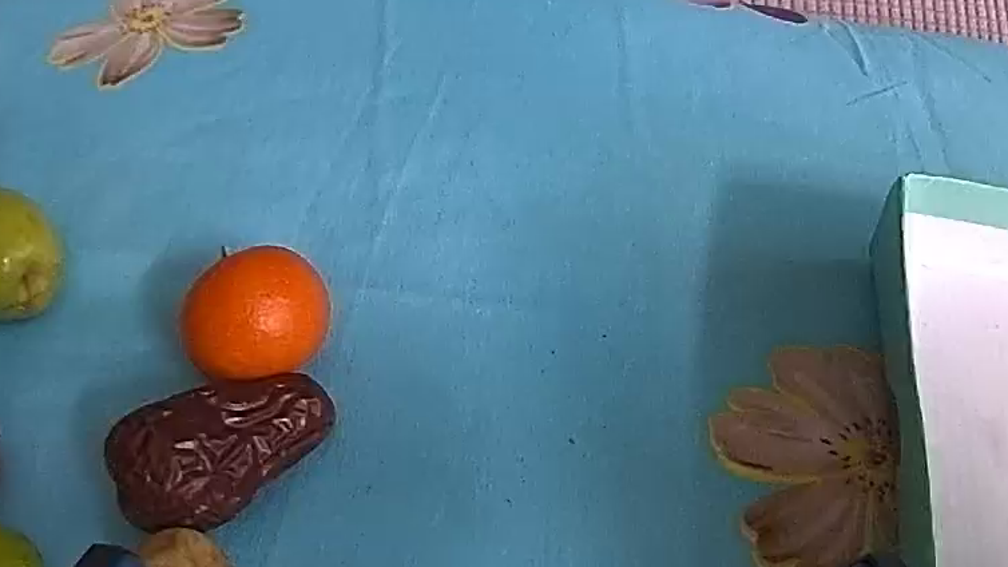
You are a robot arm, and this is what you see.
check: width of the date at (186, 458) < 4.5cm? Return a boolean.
true
